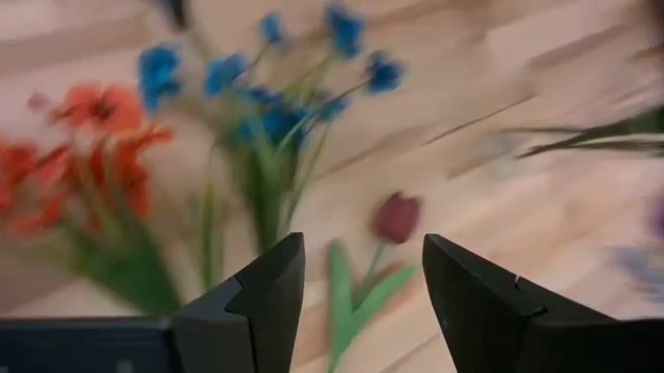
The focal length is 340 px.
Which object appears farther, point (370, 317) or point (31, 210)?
point (370, 317)

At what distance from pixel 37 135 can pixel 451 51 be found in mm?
418

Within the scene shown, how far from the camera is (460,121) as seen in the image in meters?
0.409

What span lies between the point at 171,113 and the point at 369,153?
0.627 ft

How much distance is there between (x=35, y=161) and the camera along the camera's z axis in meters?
0.237

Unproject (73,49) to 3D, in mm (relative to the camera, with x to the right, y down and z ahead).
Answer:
(-202, -109, 256)

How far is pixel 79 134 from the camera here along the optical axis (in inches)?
10.00

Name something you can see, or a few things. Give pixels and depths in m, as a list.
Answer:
- dark red bud [396,218]: 0.356 m

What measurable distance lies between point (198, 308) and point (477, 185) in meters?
0.410

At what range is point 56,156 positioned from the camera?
0.240 meters

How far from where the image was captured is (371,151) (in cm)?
35.7

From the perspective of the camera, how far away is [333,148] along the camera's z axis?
1.112 ft

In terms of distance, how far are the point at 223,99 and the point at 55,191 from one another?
0.460ft

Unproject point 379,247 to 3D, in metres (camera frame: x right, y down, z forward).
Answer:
(0.047, 0.060, 0.356)

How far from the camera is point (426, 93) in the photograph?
15.33 inches

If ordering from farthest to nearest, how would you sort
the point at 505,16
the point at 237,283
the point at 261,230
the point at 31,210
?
the point at 505,16 > the point at 261,230 > the point at 31,210 > the point at 237,283

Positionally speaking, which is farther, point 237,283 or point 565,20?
point 565,20

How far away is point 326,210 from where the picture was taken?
334 mm
